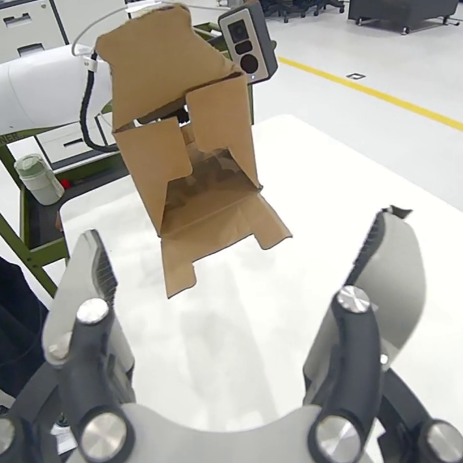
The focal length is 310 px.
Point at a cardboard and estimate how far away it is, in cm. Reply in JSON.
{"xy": [176, 161], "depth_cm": 18.7}
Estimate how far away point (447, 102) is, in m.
2.16
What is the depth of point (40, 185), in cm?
90.1
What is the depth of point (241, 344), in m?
0.40
